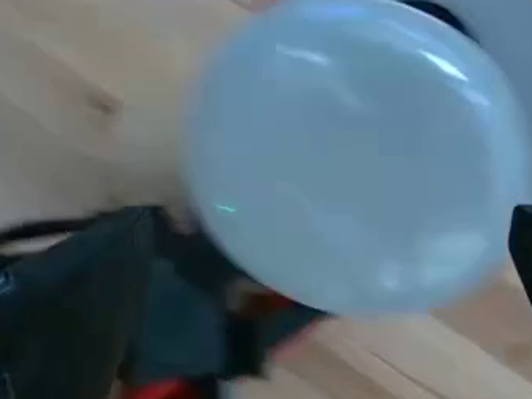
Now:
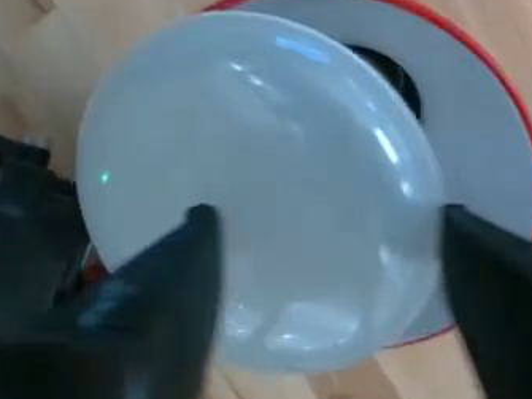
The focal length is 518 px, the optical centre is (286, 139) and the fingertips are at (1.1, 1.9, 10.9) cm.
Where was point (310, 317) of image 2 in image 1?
[441, 250]
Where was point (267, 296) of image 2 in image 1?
[397, 248]
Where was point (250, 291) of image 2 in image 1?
[380, 251]
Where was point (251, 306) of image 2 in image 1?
[388, 261]
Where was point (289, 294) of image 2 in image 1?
[416, 239]
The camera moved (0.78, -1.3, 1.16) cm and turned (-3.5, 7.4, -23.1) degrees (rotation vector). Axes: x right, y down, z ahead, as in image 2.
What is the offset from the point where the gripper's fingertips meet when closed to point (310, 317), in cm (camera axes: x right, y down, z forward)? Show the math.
In image 1: (441, 250)
Lens distortion: small
With the camera's turn undone = (441, 250) rotated by (3.5, -7.4, 23.1) degrees = (323, 253)
Shift in y = 253 - 317 = -64 px
Pixels from centre = 253 - 139 = 114 px
Depth = (focal length · move down - pixels from centre · move ahead) / shift = (518 · (-1.3) - 114 · 1.16) / (-64) = (-673.4 - 132.24) / (-64) = -805.64 / (-64) = 12.6 cm
Right of the camera = (x - centre x) · depth / focal length = (310 - 286) · 12.6 / 518 = 0.6 cm
Down from the camera = (y - centre y) · depth / focal length = (317 - 139) · 12.6 / 518 = 4.3 cm
From the fingertips = (right, down, depth) - fingertips = (0.6, 4.3, 12.6) - (1.1, 1.9, 10.9) = (-0.5, 2.4, 1.7) cm
Between the fingers? no
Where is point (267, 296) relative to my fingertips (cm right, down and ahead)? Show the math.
In image 1: (397, 248)
Lens distortion: small
With the camera's turn undone = (397, 248) rotated by (3.5, -7.4, 23.1) degrees = (286, 236)
Shift in y = 236 - 296 = -60 px
Pixels from centre = 236 - 139 = 97 px
Depth = (focal length · move down - pixels from centre · move ahead) / shift = (518 · (-1.3) - 97 · 1.16) / (-60) = (-673.4 - 112.52) / (-60) = -785.92 / (-60) = 13.1 cm
Right of the camera = (x - centre x) · depth / focal length = (267 - 286) · 13.1 / 518 = -0.5 cm
Down from the camera = (y - centre y) · depth / focal length = (296 - 139) · 13.1 / 518 = 4.0 cm
From the fingertips = (right, down, depth) - fingertips = (-0.5, 4.0, 13.1) - (1.1, 1.9, 10.9) = (-1.6, 2.1, 2.2) cm
Between the fingers? no
